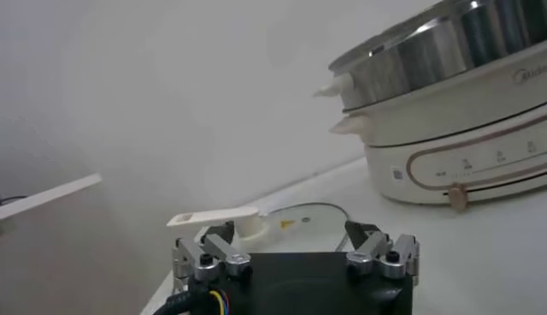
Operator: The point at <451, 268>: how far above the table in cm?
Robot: Approx. 0.0 cm
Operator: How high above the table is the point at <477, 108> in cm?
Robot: Approx. 11.0 cm
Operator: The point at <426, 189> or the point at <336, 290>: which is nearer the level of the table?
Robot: The point at <426, 189>
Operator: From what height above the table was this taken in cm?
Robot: Approx. 18.0 cm
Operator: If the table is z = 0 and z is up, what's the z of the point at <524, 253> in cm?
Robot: Approx. 0.0 cm
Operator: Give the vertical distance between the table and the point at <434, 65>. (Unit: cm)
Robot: Approx. 16.6 cm
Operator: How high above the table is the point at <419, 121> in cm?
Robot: Approx. 11.4 cm
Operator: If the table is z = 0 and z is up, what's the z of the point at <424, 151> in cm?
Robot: Approx. 7.9 cm
